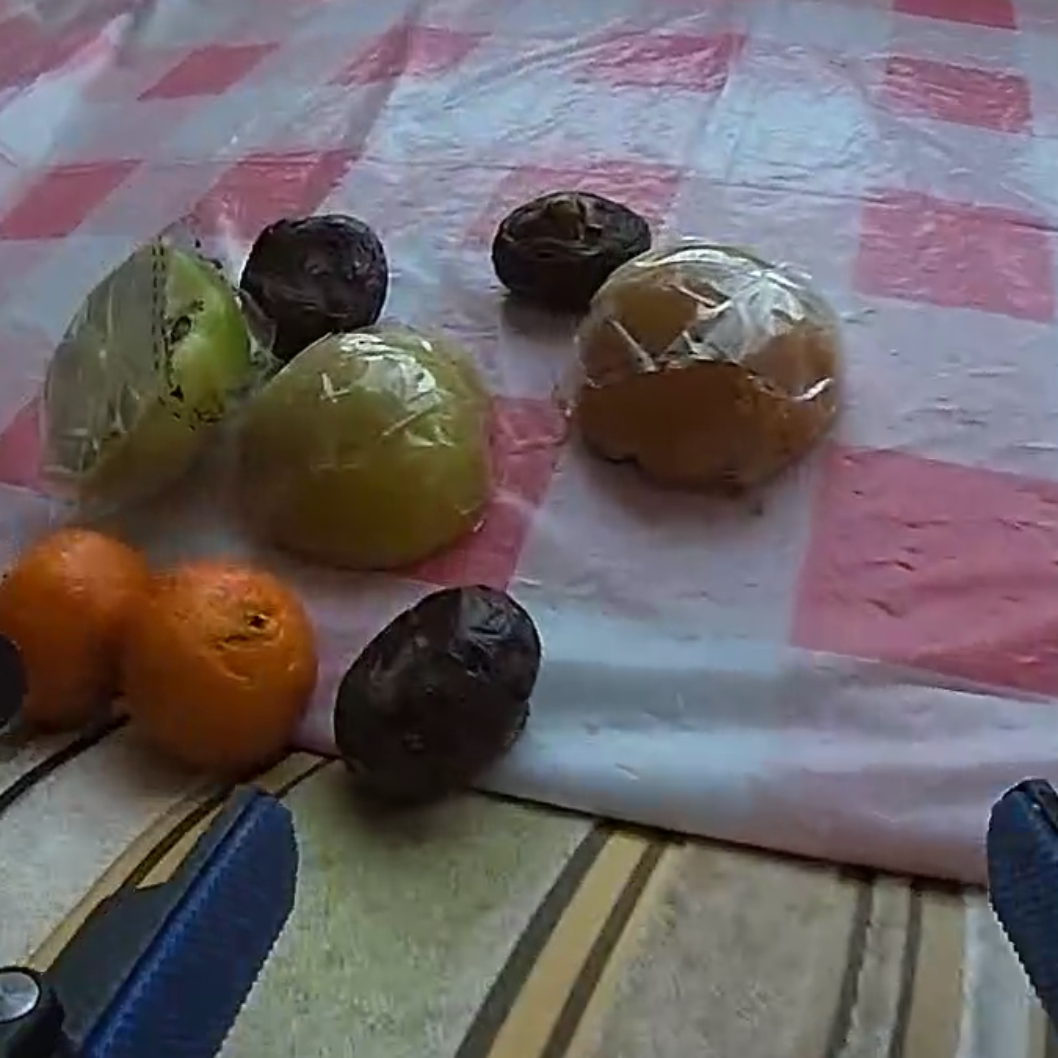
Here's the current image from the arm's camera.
From the middle of the image, which direction, left or right, should a sideways sweep go so that it meets the brown fruit at x=710, y=355 on its way to the border? Return JSON.
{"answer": "right"}
To switch this shot from landscape to portrait, suppose you rotate it a quarter turn to the right, clockwise. Would the brown fruit at x=710, y=355 then sit above or below the orange at x=223, y=638? Return JSON.
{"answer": "below"}
If a loop walks image rows from top to bottom, which of the orange at x=223, y=638 or the brown fruit at x=710, y=355 does it hit first? Return JSON.
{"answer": "the brown fruit"}
Reading the image line by line, starting at the top like a page of text, which of the brown fruit at x=710, y=355 or the dark wrinkled fruit at x=431, y=702 comes earlier? Return JSON.
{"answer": "the brown fruit"}
The arm sets a ruler down so it separates the orange at x=223, y=638 from the dark wrinkled fruit at x=431, y=702. Which side of the ruler is the orange at x=223, y=638 on in the image, left or right? Return JSON.
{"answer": "left"}
